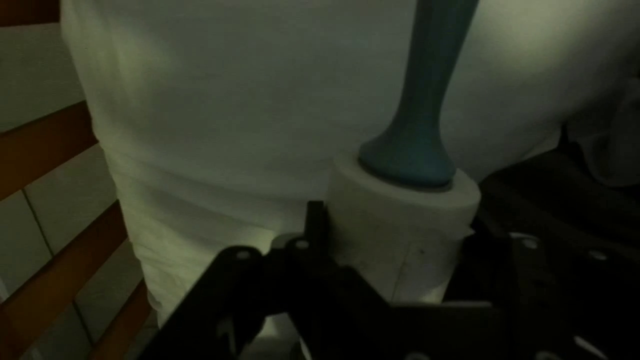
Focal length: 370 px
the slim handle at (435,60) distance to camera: 117 mm
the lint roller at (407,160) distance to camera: 132 mm
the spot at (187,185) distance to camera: 264 mm
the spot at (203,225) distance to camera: 276 mm
